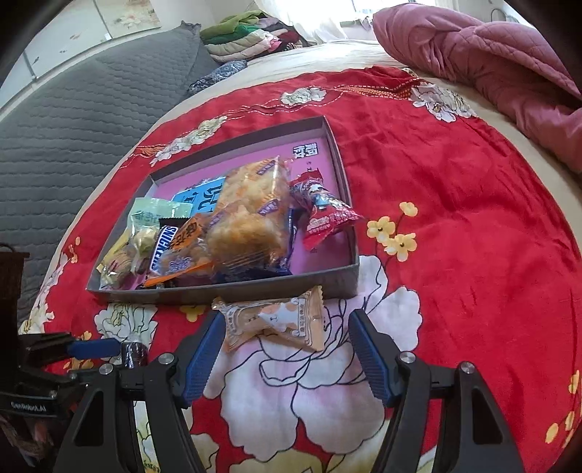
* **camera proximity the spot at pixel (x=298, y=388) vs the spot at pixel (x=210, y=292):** the spot at pixel (x=298, y=388)
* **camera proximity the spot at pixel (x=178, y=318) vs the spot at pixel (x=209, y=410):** the spot at pixel (x=209, y=410)
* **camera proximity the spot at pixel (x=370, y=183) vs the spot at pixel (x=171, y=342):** the spot at pixel (x=171, y=342)
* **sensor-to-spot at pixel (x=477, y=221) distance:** 14.4 cm
